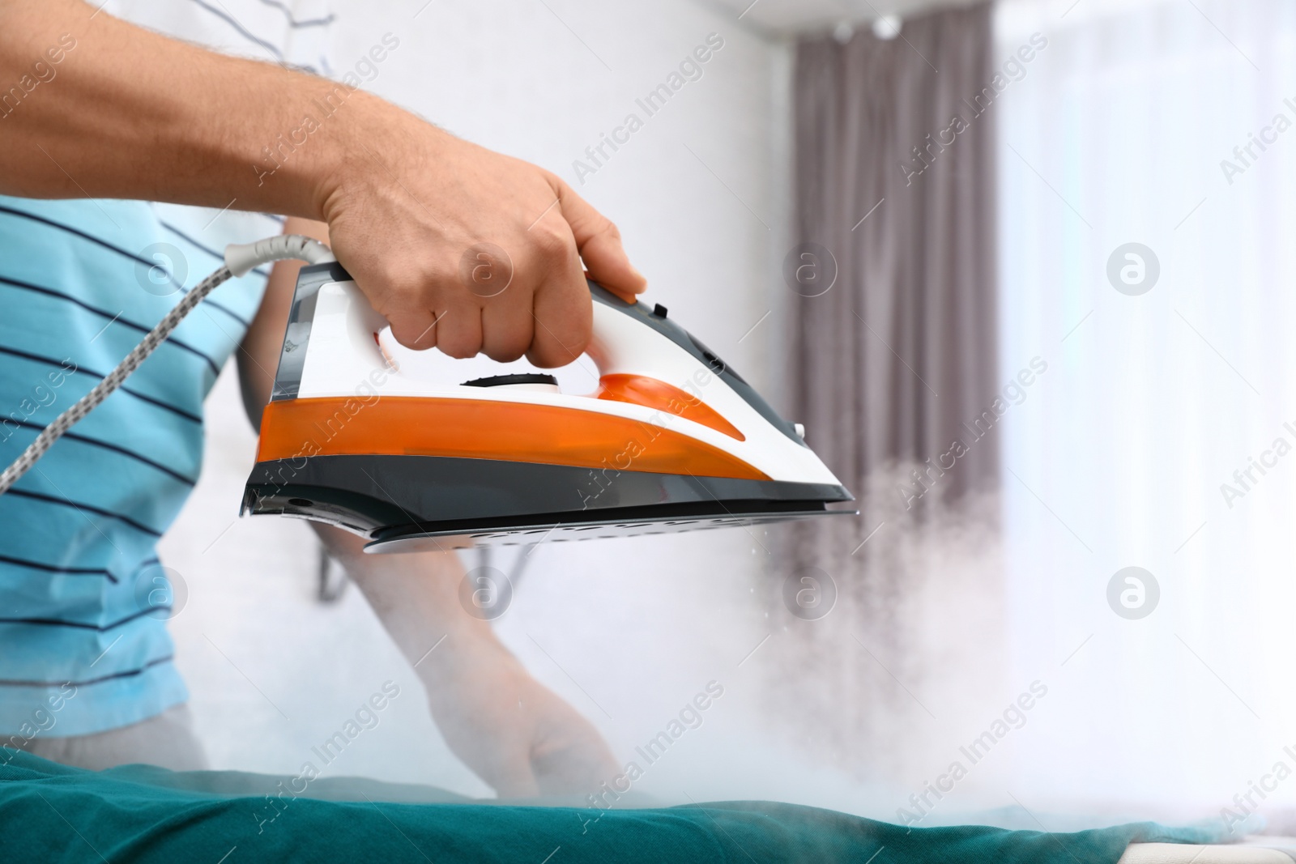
distance camera the orange panel on iron @ (486, 436)
[inches] Roughly is fine. About 21 in
distance camera the iron soleplate
[inches] Roughly is fine. About 21 in
distance camera the point at (287, 123)
[inches] Roughly is fine. About 20 in
distance camera the steam iron @ (522, 440)
[inches] Roughly is fine. About 21 in
distance camera the point at (91, 693)
[inches] Roughly is fine. About 27 in
distance camera the point at (433, 666)
[inches] Roughly is fine. About 29 in
So how far away from us is the point at (547, 507) in this picture, in inches? Roughly is fine. About 21 in
What's the spatial distance between the point at (91, 693) and the iron soleplate @ (586, 529), in inches? Roughly is fine. About 14 in
